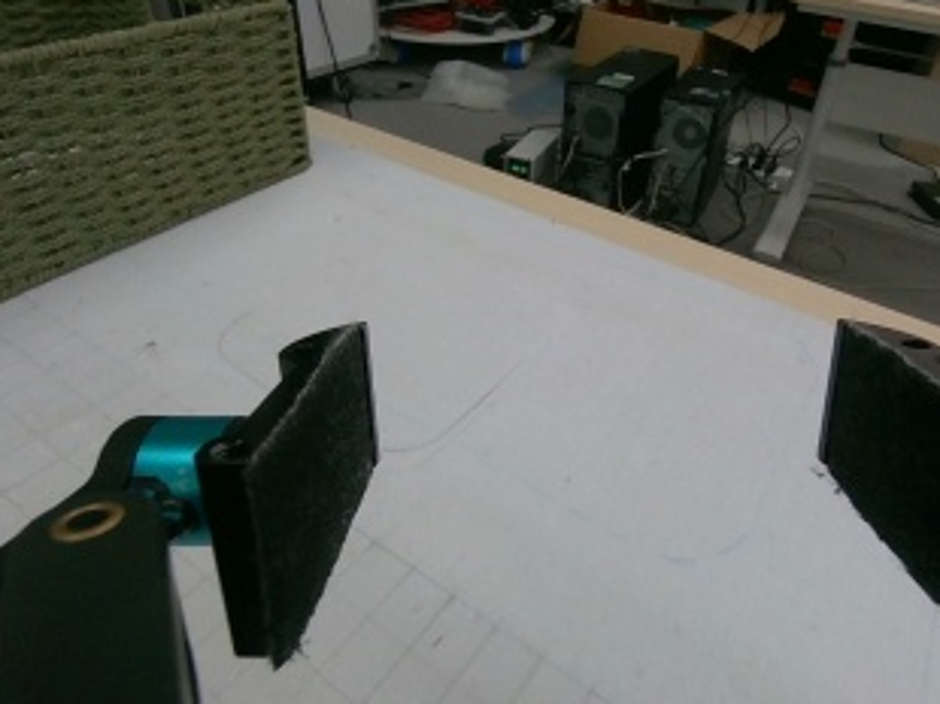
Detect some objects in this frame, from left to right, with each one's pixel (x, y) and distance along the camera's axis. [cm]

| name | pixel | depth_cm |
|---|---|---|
| white plastic bag | [471, 86] | 253.1 |
| black computer tower | [614, 104] | 159.6 |
| black computer tower | [692, 138] | 165.4 |

